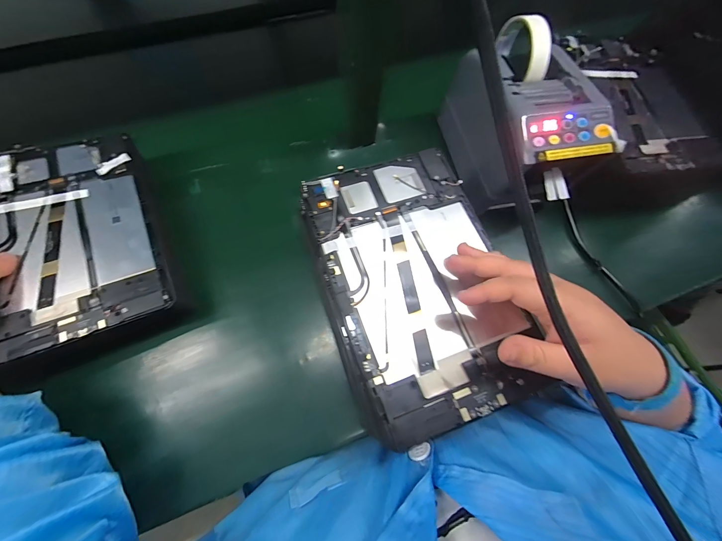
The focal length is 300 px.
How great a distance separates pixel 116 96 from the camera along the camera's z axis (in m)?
1.030

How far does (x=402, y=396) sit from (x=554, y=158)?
0.272m

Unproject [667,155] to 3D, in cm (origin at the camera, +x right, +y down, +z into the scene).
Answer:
(36.9, -13.8, 36.6)

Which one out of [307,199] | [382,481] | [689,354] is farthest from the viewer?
[689,354]

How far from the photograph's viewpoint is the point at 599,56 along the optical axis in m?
0.436

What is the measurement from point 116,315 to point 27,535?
0.520 feet

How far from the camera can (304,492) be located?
0.233m

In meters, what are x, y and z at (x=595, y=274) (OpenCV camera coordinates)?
(0.308, 0.006, 0.398)

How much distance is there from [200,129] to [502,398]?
1437mm

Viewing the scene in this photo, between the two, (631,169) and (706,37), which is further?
(706,37)

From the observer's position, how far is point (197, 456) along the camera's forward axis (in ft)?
0.989

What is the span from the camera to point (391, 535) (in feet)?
0.584

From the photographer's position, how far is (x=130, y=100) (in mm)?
1062

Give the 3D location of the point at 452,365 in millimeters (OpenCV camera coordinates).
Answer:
(71, 74, 236)

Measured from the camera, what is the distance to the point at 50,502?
0.693ft

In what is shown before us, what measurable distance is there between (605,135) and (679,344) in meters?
0.993

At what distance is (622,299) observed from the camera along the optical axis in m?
0.384

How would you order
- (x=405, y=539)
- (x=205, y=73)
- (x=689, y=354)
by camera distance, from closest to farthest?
(x=405, y=539), (x=689, y=354), (x=205, y=73)

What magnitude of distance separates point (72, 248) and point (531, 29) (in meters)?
0.524

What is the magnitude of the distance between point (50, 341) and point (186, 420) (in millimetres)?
138

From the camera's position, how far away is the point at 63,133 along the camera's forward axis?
3.098ft

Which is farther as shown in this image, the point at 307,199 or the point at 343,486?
the point at 307,199

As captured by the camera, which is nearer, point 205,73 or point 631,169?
point 631,169
